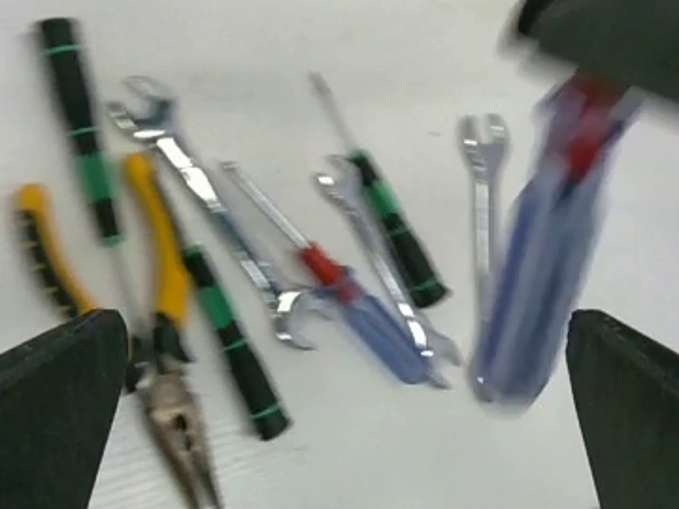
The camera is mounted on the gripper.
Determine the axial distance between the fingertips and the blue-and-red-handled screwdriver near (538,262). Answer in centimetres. About 2.3 centimetres
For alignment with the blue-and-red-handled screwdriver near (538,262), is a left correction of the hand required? No
